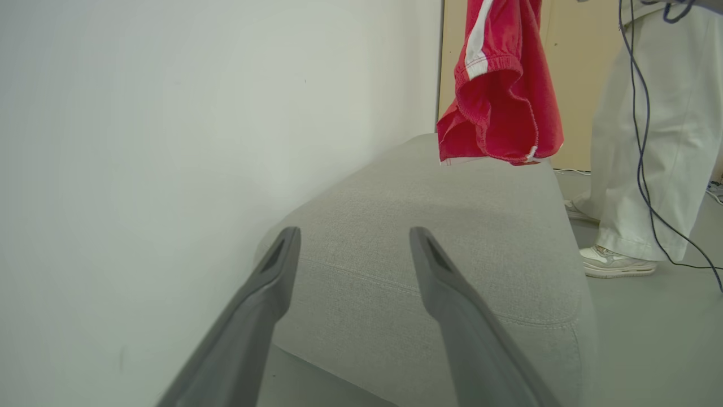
How far away from the viewer does the white wall seen at (x=169, y=142) sit? Answer: 449 millimeters
point (x=663, y=244) vs point (x=218, y=292), which is further away Answer: point (x=663, y=244)
What's the 3D distance point (x=583, y=307) to point (x=371, y=139)? Answer: 867 millimeters
What's the depth to the person seen at (x=650, y=142)? Answer: 664 millimeters
